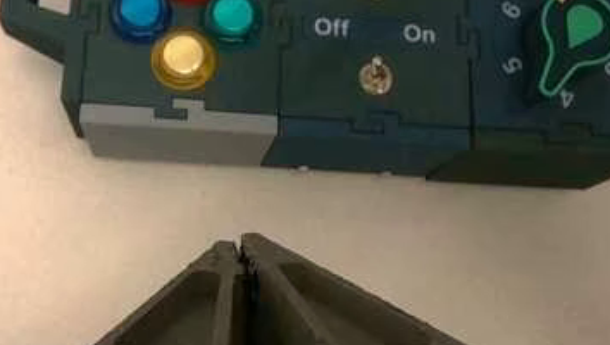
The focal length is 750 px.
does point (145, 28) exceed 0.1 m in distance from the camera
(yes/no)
yes
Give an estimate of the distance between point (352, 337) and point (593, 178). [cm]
Approximately 38.6 cm.
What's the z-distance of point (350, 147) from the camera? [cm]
39.7 cm from the camera.
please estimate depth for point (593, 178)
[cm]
About 44.9 cm from the camera.
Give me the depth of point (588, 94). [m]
Roughly 0.409 m.
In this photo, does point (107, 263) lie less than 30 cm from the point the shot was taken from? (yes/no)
no
